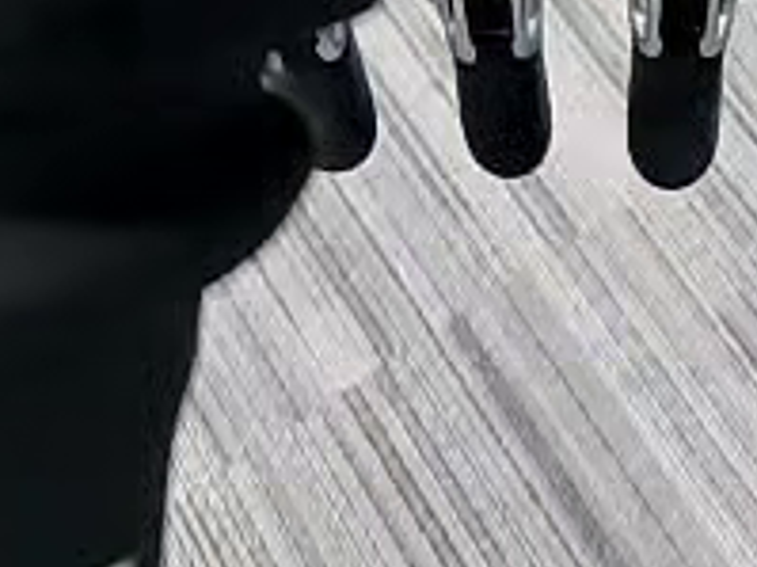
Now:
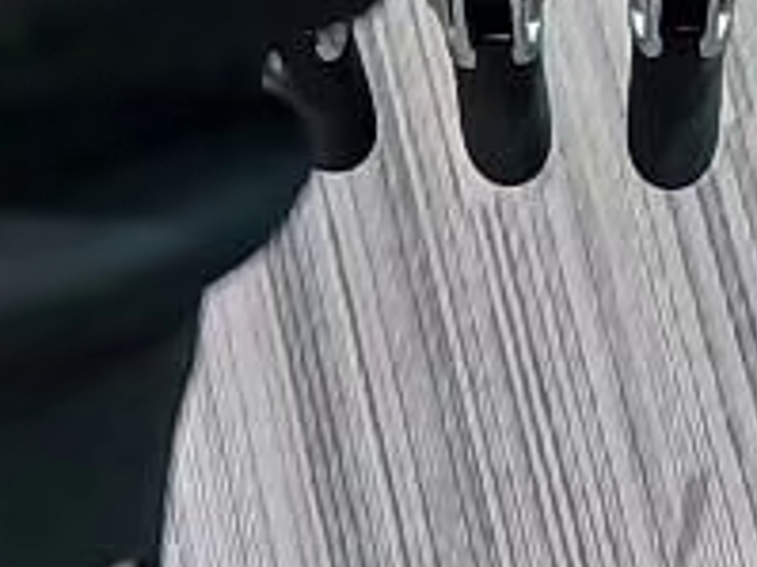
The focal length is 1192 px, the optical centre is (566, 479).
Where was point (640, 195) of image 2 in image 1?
[313, 464]
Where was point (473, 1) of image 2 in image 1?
on the gripper
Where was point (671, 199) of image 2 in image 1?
[340, 460]
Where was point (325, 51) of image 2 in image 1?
on the gripper
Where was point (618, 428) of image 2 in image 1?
out of view
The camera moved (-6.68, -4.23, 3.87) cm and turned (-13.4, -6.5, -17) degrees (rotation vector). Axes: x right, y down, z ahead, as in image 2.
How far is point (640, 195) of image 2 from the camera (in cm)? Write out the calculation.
Same point in image 1: (313, 464)
Lens distortion: small
With the camera's turn undone = (313, 464) rotated by (13.4, 6.5, 17) degrees = (501, 130)
Shift in x = 501 - 640 = -139 px
Pixels from centre = 501 - 566 = -65 px
Depth = (focal length * move right - pixels from centre * move ahead) / shift = (1192 * (-6.68) - (-65) * 3.87) / (-139) = (-7962.56 - (-251.55)) / (-139) = -7711.01 / (-139) = 55.5 cm
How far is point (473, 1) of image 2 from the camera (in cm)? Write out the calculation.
Same point in image 1: it moves with the camera, so can't triangulate
Depth by eye ~ 15.6 cm
